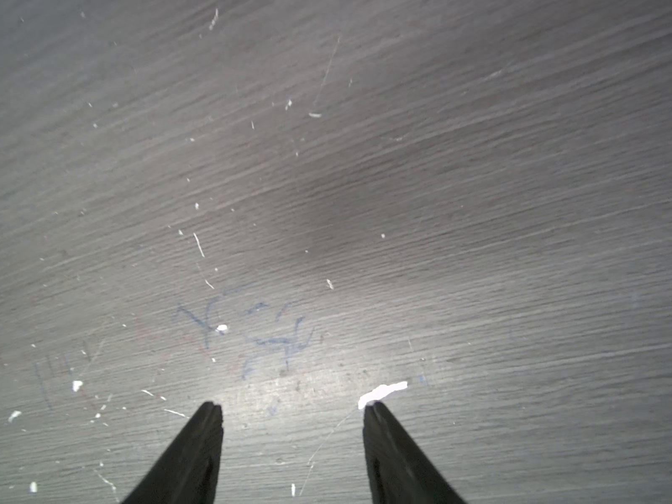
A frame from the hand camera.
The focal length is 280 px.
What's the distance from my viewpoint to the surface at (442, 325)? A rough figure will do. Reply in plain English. I'd estimate 18 cm.
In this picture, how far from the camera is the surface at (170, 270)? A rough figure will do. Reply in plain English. It's 19 cm away.
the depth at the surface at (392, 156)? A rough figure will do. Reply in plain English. About 17 cm.
